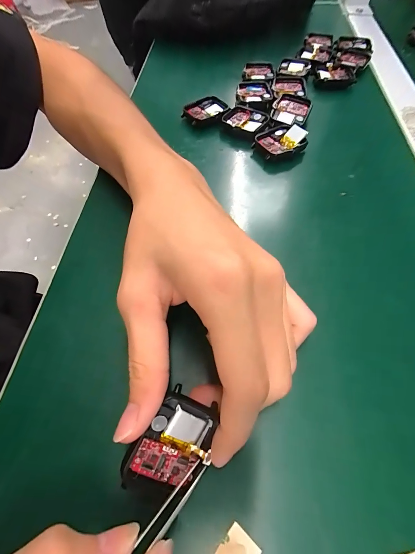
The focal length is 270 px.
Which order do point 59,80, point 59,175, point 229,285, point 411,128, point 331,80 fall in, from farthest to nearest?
point 59,175, point 331,80, point 411,128, point 59,80, point 229,285

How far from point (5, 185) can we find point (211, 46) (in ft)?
4.317

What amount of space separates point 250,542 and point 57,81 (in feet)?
1.189

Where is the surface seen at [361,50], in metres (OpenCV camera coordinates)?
(0.199, -0.292, 0.347)

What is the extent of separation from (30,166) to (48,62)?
59.61 inches

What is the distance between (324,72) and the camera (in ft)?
1.040

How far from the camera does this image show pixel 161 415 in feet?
0.409

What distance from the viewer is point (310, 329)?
0.153 metres

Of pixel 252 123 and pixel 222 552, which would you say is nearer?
pixel 222 552

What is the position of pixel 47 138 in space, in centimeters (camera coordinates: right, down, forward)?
(-87.5, -75.9, 146.9)

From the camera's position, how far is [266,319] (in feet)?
0.379

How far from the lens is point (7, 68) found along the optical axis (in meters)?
0.225

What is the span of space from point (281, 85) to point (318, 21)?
0.259 m

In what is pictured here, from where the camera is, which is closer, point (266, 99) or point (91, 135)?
point (91, 135)

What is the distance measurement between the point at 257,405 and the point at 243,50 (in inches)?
18.05

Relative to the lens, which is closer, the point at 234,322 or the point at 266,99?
the point at 234,322

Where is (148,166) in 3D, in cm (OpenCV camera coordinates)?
(-3.7, -6.9, 16.8)

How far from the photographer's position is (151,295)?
13.2 cm

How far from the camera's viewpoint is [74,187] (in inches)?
55.25

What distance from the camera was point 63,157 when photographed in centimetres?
142.6

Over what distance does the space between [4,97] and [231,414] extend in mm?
304

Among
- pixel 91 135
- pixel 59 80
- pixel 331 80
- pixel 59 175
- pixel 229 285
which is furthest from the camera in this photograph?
pixel 59 175

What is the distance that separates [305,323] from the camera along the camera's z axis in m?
0.153
